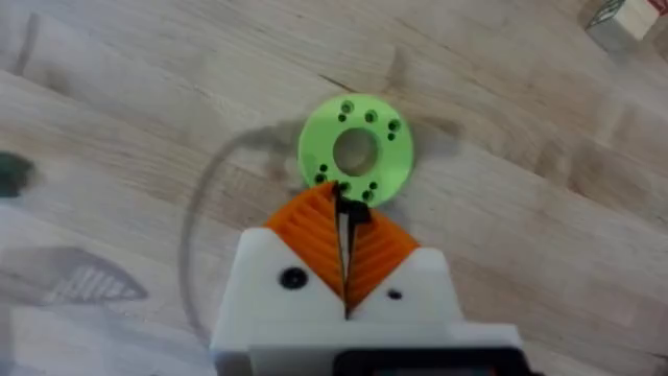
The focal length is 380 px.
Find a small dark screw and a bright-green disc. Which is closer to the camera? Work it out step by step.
Small dark screw: at (293, 278), depth ≈ 14.7 cm
Bright-green disc: at (358, 113), depth ≈ 28.2 cm
Depths: 14.7 < 28.2
Closer: small dark screw
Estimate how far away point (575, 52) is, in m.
0.32
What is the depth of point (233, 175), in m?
0.29
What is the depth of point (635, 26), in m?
0.30
